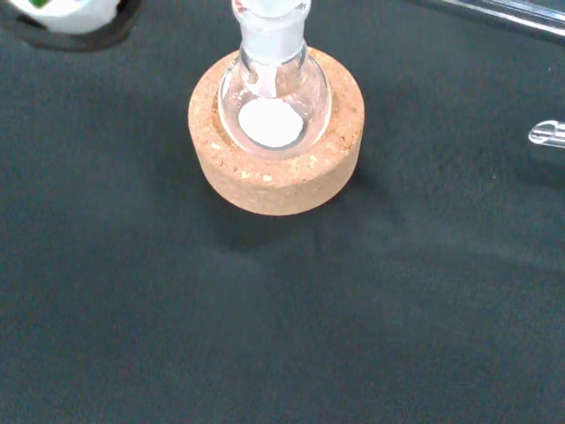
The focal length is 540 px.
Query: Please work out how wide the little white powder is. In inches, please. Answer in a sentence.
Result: It measures about 1.1 in.
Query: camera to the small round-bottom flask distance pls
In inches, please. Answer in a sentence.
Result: Its depth is about 8.7 in.
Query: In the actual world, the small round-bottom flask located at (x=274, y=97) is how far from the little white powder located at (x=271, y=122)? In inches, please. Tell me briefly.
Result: About 0.5 in.
